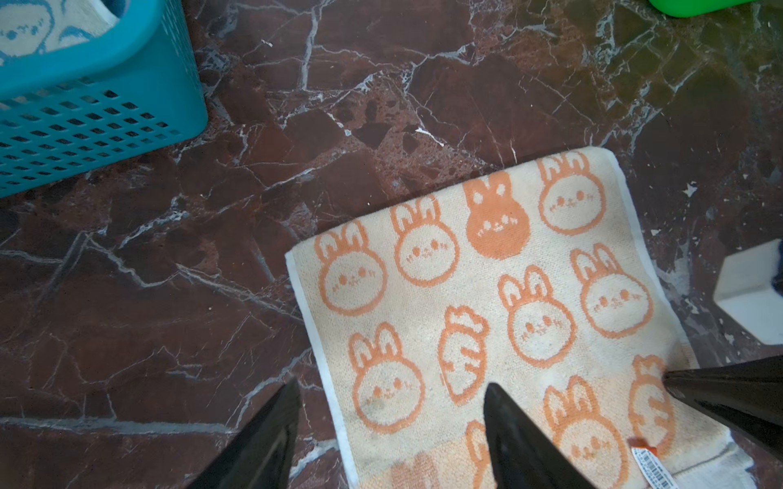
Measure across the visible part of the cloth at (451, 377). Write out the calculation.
Real span ≈ 26.5 cm
Edges: (331, 412), (674, 314)
Apparent span = √((674 - 331)² + (412 - 314)²) = 357 px
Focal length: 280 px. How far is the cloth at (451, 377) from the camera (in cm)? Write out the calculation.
Distance from the camera = focal length × real span / apparent span = 280 × 26.5 / 357 = 20.8 cm
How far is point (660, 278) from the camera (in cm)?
21.6
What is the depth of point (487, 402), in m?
0.09
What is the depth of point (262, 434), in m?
0.07
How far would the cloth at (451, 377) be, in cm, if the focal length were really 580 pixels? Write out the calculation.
Distance from the camera = focal length × real span / apparent span = 580 × 26.5 / 357 = 43.1 cm
